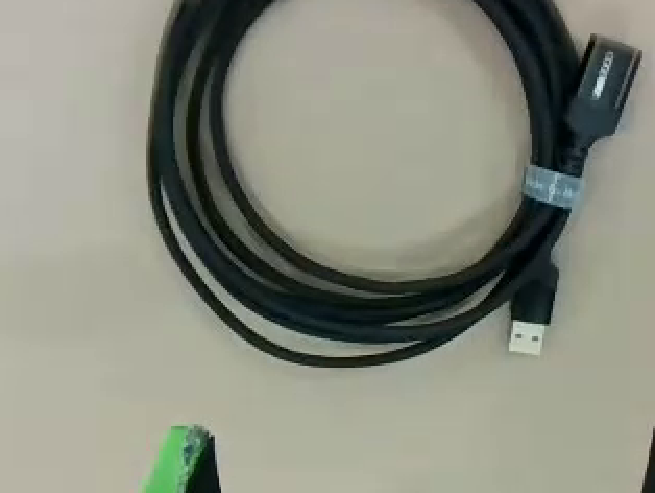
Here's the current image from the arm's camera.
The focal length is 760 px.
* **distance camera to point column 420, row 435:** 286 mm.
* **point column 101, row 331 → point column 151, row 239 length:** 45 mm.
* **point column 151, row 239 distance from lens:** 280 mm.
